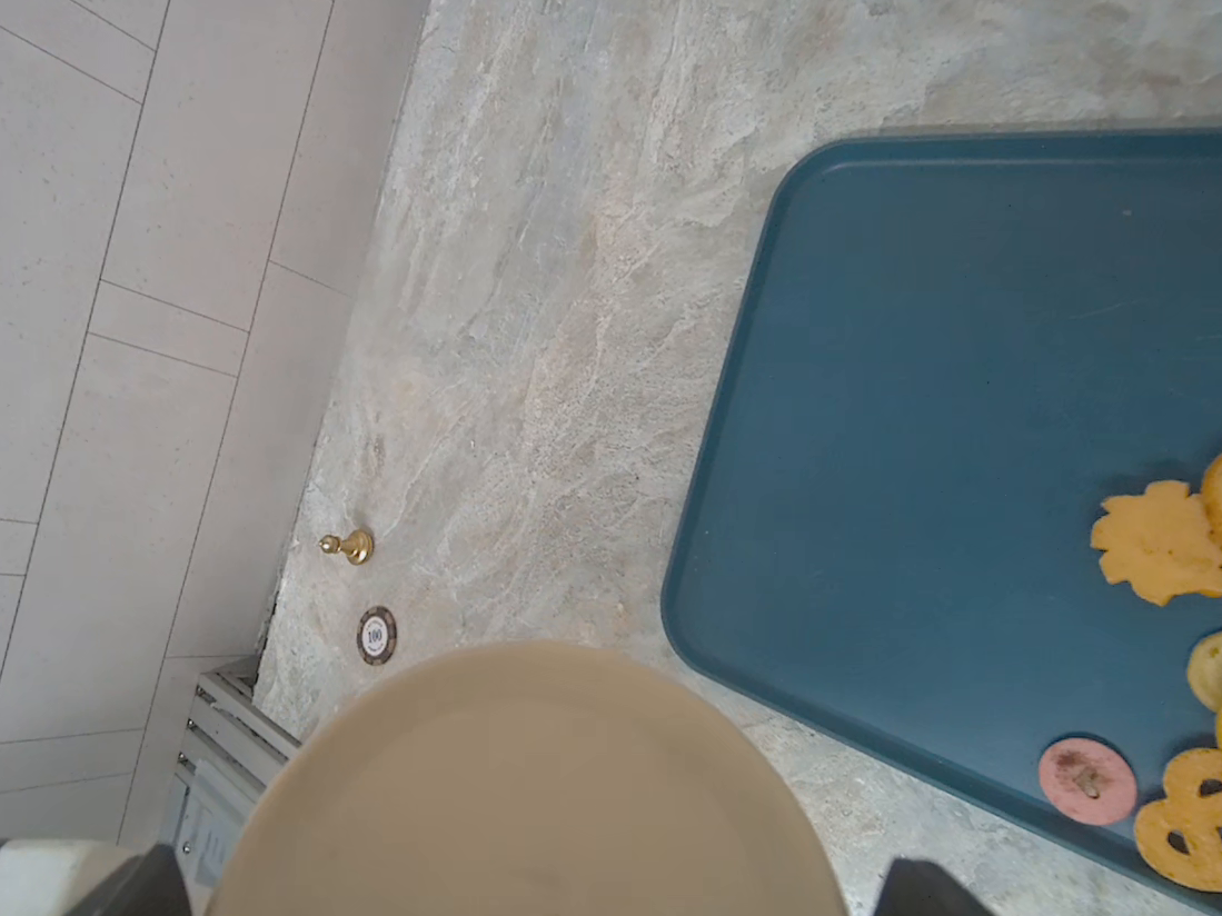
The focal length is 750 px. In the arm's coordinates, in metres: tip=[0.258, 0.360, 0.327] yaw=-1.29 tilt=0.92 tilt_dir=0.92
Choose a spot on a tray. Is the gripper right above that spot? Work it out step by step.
Tray: at (996, 392)
Where the gripper would land: (957, 723)
Offset right in the image ≈ 0.031 m
Offset up in the image ≈ 0.136 m
Image right, in the arm's axes = (cos(yaw), sin(yaw)) = (cos(-1.29), sin(-1.29)) = (0.277, -0.961)
Image up, in the arm's axes = (-sin(yaw), cos(yaw)) = (0.961, 0.277)
Move = offset right * image right + offset up * image up = 0.031 * (0.277, -0.961) + 0.136 * (0.961, 0.277) = (0.139, 0.008) m
New position = tip + move = (0.258, 0.360) + (0.139, 0.008) = (0.397, 0.368) m
Length of the move = sqrt(0.139^2 + 0.008^2) = 0.139 m
Lined up (within 0.02 m)? 0.139 >= 0.02, so no
